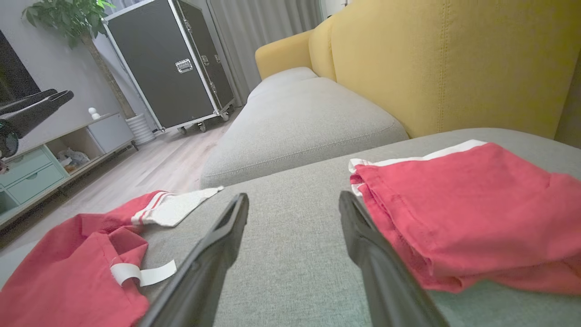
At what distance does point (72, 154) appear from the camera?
2.076m

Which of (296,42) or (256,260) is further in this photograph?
(296,42)

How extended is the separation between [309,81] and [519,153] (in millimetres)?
1133

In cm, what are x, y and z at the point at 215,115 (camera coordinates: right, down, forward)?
(-82.3, -72.9, 244.2)

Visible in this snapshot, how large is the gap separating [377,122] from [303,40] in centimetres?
220.5

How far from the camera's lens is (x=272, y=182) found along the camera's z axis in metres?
0.361

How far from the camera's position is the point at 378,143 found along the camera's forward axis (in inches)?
20.86

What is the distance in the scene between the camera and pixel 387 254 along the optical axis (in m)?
0.070

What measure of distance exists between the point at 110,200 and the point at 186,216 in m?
1.647

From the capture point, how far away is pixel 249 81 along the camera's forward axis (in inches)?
128.72

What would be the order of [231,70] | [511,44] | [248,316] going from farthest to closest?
[231,70] → [511,44] → [248,316]

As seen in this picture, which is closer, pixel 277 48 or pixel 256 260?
pixel 256 260

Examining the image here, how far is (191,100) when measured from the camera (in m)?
2.359

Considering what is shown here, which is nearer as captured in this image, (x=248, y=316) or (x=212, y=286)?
(x=212, y=286)

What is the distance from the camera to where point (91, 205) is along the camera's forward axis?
1592 millimetres

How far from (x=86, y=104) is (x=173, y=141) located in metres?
1.046

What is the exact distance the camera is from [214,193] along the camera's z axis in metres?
0.389

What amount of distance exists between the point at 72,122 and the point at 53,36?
965mm

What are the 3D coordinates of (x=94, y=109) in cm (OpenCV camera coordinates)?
(-215.7, -79.5, 239.3)

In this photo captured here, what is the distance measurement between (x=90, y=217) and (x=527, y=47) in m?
0.752

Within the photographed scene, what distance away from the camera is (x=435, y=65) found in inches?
17.12

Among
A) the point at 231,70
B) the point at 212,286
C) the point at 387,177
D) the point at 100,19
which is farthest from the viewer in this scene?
the point at 231,70

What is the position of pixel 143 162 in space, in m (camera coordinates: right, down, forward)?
(-1.430, -0.190, 2.159)
